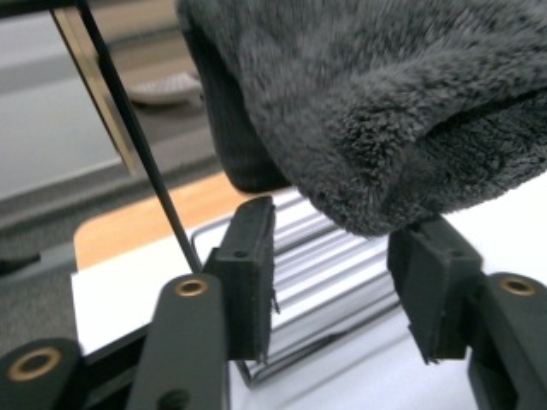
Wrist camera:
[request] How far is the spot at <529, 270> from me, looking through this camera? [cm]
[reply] 33.9 cm
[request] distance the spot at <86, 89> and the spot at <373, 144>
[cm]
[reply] 135.2 cm
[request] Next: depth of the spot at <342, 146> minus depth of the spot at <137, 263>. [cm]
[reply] -30.4 cm
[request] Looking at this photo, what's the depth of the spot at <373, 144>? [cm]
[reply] 8.0 cm
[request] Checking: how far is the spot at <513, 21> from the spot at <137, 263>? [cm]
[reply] 37.8 cm
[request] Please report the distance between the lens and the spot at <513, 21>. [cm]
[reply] 7.8 cm
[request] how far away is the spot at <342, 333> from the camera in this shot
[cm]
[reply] 31.4 cm
